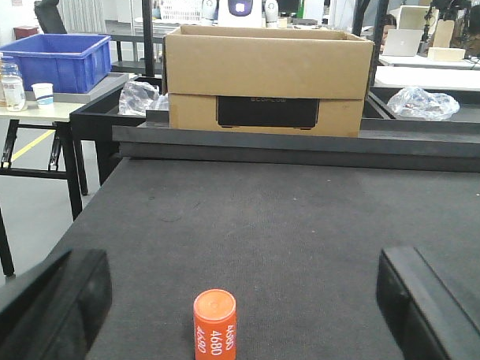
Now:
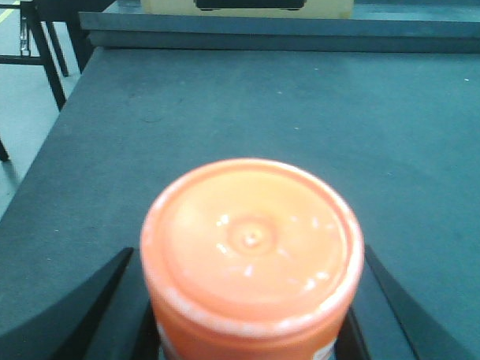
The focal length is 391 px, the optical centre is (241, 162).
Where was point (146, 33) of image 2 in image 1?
[171, 145]
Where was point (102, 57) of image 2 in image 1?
[127, 166]
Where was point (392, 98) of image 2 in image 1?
[406, 209]
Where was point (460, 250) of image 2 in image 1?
out of view
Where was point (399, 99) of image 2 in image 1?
[413, 210]
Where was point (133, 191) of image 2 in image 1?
[146, 286]
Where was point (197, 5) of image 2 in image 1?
[219, 123]
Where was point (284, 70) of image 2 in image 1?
[298, 180]
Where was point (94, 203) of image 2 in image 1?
hidden
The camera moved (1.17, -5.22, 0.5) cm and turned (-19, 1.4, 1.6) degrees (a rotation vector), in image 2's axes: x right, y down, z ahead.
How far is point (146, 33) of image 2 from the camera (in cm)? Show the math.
In image 1: (171, 145)
Lens distortion: small
Corrected for the turn = (171, 145) rotated by (19, -1.4, -1.6) degrees = (153, 10)
Disparity in y = 10 - 33 = -23 px
Pixels from centre = 10 - 162 = -152 px
Depth = (focal length * move down - pixels from centre * move ahead) / disparity = (391 * (-5.22) - (-152) * 0.5) / (-23) = (-2041.02 - (-76)) / (-23) = -1965.02 / (-23) = 85.4 cm
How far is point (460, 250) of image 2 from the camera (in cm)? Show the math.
In image 1: out of view, so can't triangulate
Depth ≈ 50.6 cm
